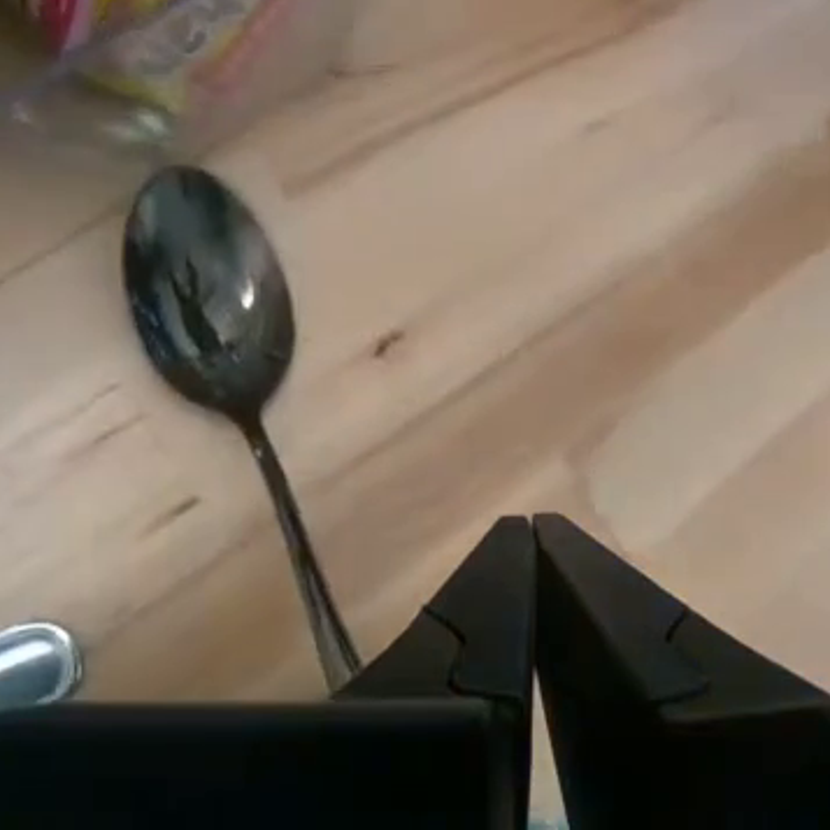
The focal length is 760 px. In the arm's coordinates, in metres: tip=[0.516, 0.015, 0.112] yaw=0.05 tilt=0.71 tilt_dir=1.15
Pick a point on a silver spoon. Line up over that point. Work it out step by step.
Silver spoon: at (12, 670)
Going straight down, the gripper lands at: (360, 589)
Offset right in the picture ≈ -0.084 m
Offset up in the picture ≈ -0.021 m
Picture right, in the arm's axes = (cos(yaw), sin(yaw)) = (cos(0.05), sin(0.05)) = (0.999, 0.050)
Picture up, in the arm's axes = (-sin(yaw), cos(yaw)) = (-0.050, 0.999)
Move = offset right × picture right + offset up × picture up = -0.084 × (0.999, 0.050) + (-0.021) × (-0.050, 0.999) = (-0.083, -0.025) m
Target = tip + move = (0.516, 0.015) + (-0.083, -0.025) = (0.433, -0.010) m
Distance to move = √((-0.083)² + (-0.025)²) = 0.087 m
Lined up before moving (within 0.02 m)? 0.087 ≥ 0.02, so no
